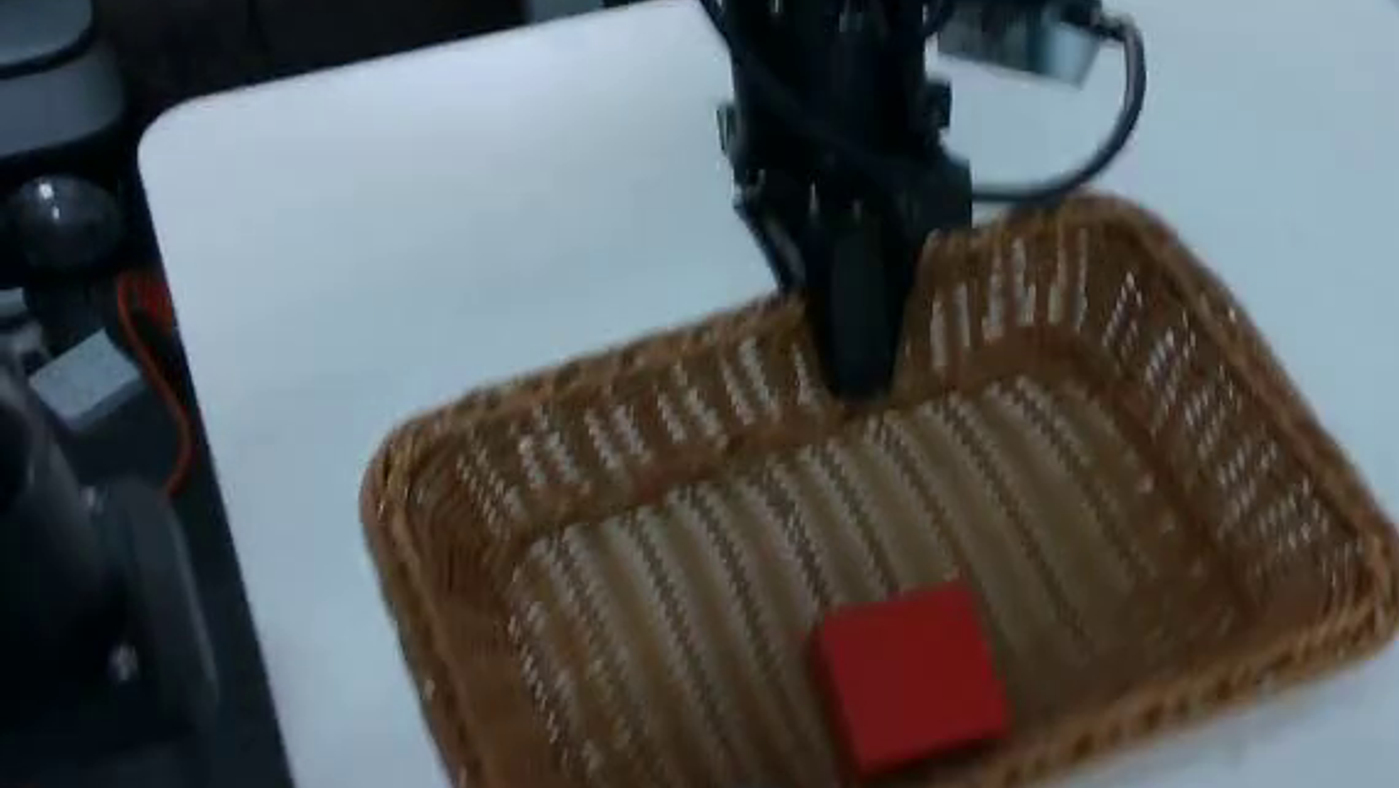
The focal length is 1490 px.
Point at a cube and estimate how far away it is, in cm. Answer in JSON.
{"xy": [909, 678], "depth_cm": 52.8}
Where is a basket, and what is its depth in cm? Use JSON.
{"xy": [1302, 494], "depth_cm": 56.2}
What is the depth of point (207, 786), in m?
1.37
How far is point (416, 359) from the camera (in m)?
0.68
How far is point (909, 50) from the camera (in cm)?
47.2
